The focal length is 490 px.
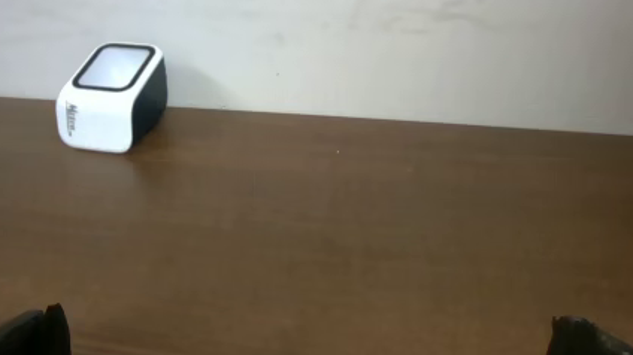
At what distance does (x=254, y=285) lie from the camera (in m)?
0.36

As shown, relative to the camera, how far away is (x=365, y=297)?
35.1cm

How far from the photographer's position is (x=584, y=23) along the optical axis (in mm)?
556

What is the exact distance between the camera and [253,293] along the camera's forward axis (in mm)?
349

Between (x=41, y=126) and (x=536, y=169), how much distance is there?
1.893ft

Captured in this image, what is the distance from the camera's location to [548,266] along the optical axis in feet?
1.28

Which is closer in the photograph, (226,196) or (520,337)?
(520,337)

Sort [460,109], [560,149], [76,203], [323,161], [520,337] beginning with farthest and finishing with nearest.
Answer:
[460,109], [560,149], [323,161], [76,203], [520,337]

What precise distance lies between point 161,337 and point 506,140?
456mm

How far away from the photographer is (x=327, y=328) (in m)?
0.32

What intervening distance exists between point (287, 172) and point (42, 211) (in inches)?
9.15

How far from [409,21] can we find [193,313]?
1.353ft

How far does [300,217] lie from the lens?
17.10 inches

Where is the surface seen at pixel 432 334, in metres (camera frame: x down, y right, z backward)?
(0.103, 0.076, -0.324)

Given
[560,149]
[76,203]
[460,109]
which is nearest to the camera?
[76,203]

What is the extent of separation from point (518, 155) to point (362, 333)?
33.2 centimetres

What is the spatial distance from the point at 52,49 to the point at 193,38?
0.631ft

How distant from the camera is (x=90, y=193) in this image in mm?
451

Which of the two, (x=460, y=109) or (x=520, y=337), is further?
(x=460, y=109)

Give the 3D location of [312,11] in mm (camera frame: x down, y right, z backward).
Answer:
(-197, -5, -568)

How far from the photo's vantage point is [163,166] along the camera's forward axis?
1.647 feet

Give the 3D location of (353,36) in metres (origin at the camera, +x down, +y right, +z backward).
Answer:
(-0.170, 0.043, -0.580)

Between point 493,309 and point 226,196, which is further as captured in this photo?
point 226,196
